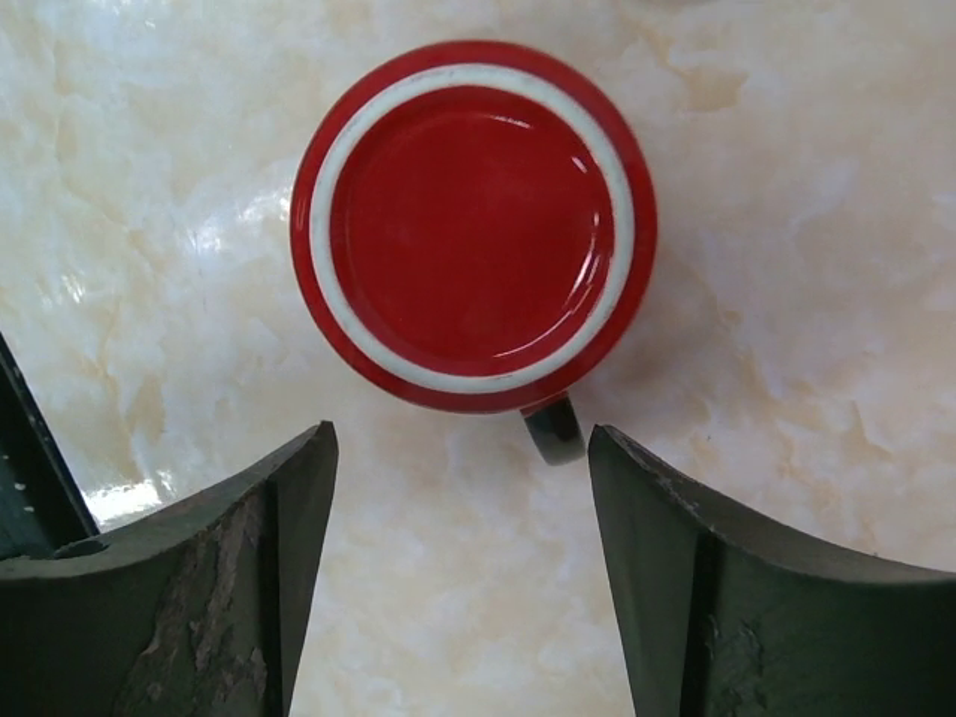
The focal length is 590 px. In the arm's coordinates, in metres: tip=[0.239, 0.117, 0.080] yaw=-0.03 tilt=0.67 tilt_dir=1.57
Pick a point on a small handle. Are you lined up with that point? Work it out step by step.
Small handle: pixel (565, 451)
Where the gripper would land, going straight down: (469, 378)
Gap right in the picture ≈ 0.035 m
Gap up in the picture ≈ -0.024 m
Picture right, in the arm's axes = (cos(yaw), sin(yaw)) = (cos(-0.03), sin(-0.03)) = (1.000, -0.030)
Picture up, in the arm's axes = (-sin(yaw), cos(yaw)) = (0.030, 1.000)
Move = gap right × picture right + gap up × picture up = 0.035 × (1.000, -0.030) + (-0.024) × (0.030, 1.000) = (0.034, -0.025) m
Target = tip + move = (0.239, 0.117) + (0.034, -0.025) = (0.273, 0.092) m
Distance to move = √(0.034² + (-0.025)²) = 0.042 m
Lined up (within 0.02 m)? 0.042 ≥ 0.02, so no
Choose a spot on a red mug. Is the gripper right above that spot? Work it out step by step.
Red mug: pixel (472, 230)
Where the gripper would land, going straight down: (469, 378)
Gap right in the picture ≈ 0.001 m
Gap up in the picture ≈ 0.052 m
Picture right, in the arm's axes = (cos(yaw), sin(yaw)) = (cos(-0.03), sin(-0.03)) = (1.000, -0.030)
Picture up, in the arm's axes = (-sin(yaw), cos(yaw)) = (0.030, 1.000)
Move = gap right × picture right + gap up × picture up = 0.001 × (1.000, -0.030) + 0.052 × (0.030, 1.000) = (0.003, 0.052) m
Target = tip + move = (0.239, 0.117) + (0.003, 0.052) = (0.242, 0.169) m
Distance to move = √(0.003² + 0.052²) = 0.052 m
Lined up (within 0.02 m)? 0.052 ≥ 0.02, so no
